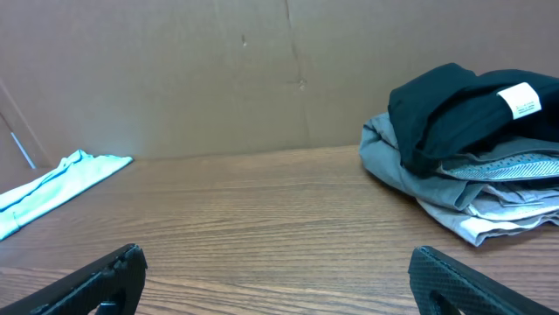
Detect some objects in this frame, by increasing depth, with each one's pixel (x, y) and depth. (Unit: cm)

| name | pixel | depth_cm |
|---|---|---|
| gray cloth | [472, 229] | 30.1 |
| dark green cloth | [448, 110] | 32.9 |
| gray cloth | [379, 150] | 45.4 |
| light blue cloth | [20, 206] | 61.5 |

